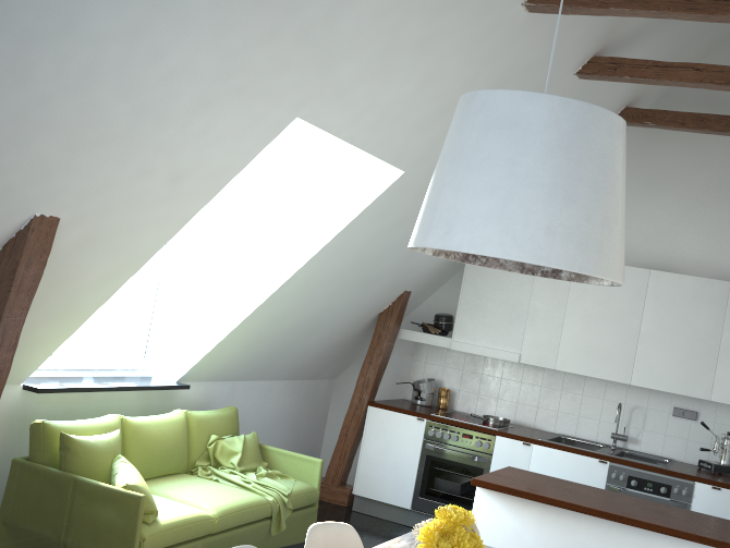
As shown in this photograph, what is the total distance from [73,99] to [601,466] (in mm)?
4906

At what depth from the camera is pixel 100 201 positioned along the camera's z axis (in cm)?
442

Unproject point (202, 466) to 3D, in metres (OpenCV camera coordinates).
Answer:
(-1.06, 1.25, 6.34)

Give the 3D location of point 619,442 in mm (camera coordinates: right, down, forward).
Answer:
(2078, 1379, 7815)

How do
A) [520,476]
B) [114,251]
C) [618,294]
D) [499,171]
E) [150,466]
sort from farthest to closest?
[618,294]
[150,466]
[520,476]
[114,251]
[499,171]

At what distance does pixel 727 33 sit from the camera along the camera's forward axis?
25.2 feet

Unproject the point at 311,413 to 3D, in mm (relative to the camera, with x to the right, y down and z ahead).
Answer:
(-476, 1238, 8609)

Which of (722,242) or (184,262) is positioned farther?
(722,242)

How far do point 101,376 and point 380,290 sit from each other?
2350 mm

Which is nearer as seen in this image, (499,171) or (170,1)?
(499,171)

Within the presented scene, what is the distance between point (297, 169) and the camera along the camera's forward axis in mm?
6451

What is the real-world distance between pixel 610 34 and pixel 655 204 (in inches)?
79.6

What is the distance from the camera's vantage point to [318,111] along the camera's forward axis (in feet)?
16.1

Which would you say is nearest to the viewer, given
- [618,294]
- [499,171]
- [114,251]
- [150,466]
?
[499,171]

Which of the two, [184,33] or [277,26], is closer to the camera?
[184,33]

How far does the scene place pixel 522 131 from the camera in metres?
2.82

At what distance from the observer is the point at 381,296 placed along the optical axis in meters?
7.84

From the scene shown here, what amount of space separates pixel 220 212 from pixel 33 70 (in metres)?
3.18

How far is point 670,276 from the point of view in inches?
289

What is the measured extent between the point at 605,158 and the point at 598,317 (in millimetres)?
4847

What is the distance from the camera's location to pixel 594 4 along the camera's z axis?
5078mm

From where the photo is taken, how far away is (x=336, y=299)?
7244 mm

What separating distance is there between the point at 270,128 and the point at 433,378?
4.17 m
